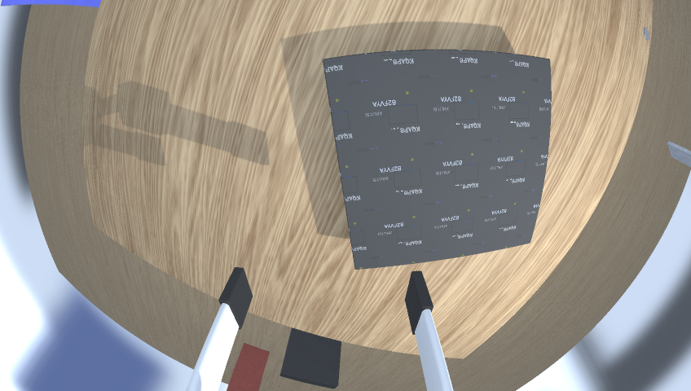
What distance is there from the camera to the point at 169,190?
270 mm

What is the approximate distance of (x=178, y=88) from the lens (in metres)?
0.22

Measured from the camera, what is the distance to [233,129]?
0.772 feet

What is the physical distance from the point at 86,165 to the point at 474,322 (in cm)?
73.3

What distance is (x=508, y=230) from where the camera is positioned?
211 mm

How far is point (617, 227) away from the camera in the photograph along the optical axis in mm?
1311

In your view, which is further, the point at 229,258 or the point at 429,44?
the point at 229,258

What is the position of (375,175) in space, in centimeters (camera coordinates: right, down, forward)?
(2.4, -1.6, 19.5)

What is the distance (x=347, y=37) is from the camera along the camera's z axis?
0.20 meters

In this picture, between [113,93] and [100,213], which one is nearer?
[113,93]

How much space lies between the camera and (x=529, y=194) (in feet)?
0.64

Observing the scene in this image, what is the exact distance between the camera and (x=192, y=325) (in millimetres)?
2020

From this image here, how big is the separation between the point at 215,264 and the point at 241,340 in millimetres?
2316

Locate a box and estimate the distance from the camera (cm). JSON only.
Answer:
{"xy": [439, 151], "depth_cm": 18.3}

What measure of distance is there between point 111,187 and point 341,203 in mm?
377

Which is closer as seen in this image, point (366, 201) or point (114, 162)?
point (366, 201)

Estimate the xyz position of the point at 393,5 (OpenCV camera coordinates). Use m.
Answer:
(0.045, -0.175, 0.178)

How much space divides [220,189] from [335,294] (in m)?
0.20
